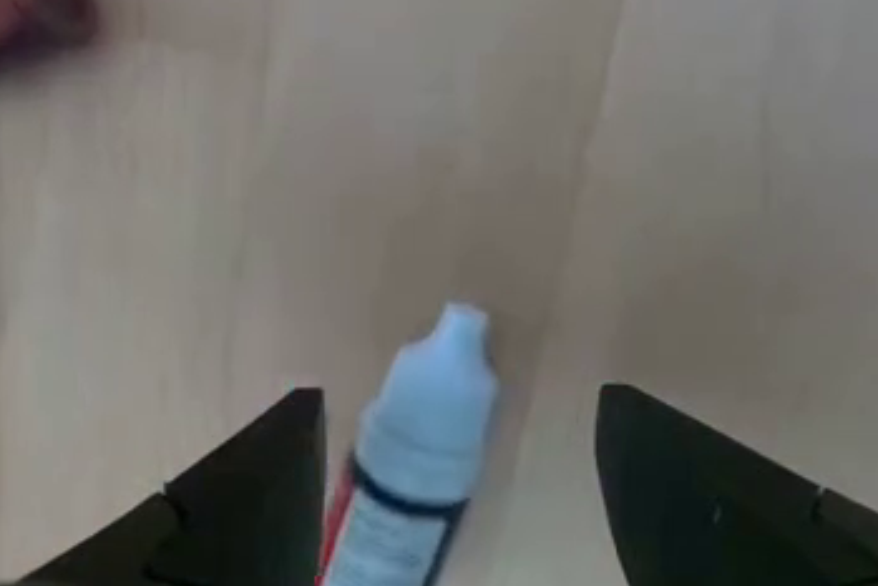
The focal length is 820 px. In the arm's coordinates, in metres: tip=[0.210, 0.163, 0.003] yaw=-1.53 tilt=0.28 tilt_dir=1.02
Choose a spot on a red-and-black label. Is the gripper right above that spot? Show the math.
Red-and-black label: at (401, 496)
Going straight down, the gripper lands at: (456, 413)
Offset right in the picture ~ -0.006 m
Offset up in the picture ~ -0.012 m
Picture right, in the arm's axes = (cos(yaw), sin(yaw)) = (cos(-1.53), sin(-1.53)) = (0.041, -0.999)
Picture up, in the arm's axes = (-sin(yaw), cos(yaw)) = (0.999, 0.041)
Move = offset right * picture right + offset up * picture up = -0.006 * (0.041, -0.999) + (-0.012) * (0.999, 0.041) = (-0.012, 0.006) m
Goal = tip + move = (0.210, 0.163) + (-0.012, 0.006) = (0.198, 0.169) m
Distance to move = sqrt((-0.012)**2 + 0.006**2) = 0.013 m
Lined up (within 0.02 m)? 0.013 < 0.02, so yes
